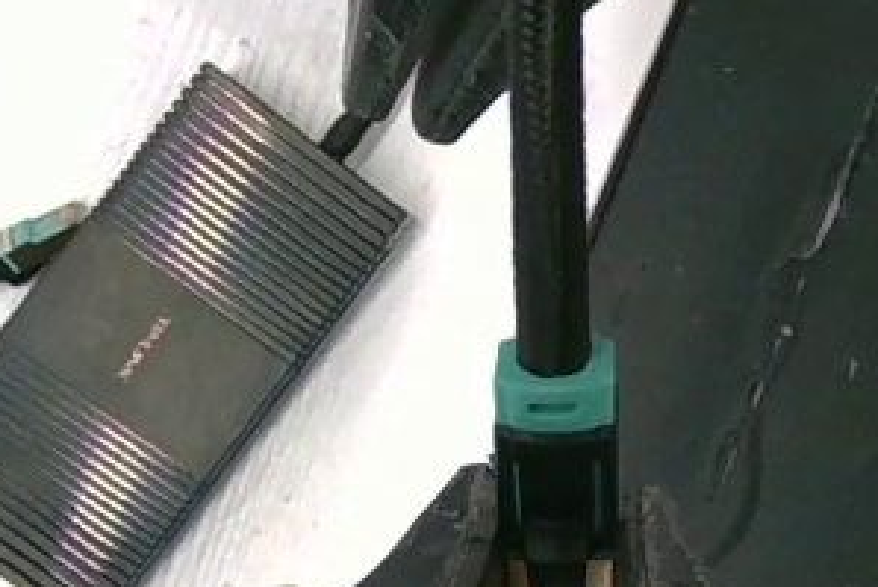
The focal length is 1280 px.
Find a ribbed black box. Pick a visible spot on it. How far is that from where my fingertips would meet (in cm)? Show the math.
Where the fingertips would meet: at (567, 503), depth: about 14.9 cm
Ribbed black box: at (110, 402), depth: about 33.0 cm
Ahead = object depth - fingertip depth = 33.0 - 14.9 = 18.1 cm
Right of the fingertips: about -12.5 cm
Down from the fingertips: about -0.5 cm
Distance = sqrt(ahead^2 + right^2 + down^2) = sqrt(18.1^2 + (-12.5)^2 + (-0.5)^2) = 22.0 cm
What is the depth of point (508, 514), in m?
0.12
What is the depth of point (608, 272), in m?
0.37
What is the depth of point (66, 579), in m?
0.33
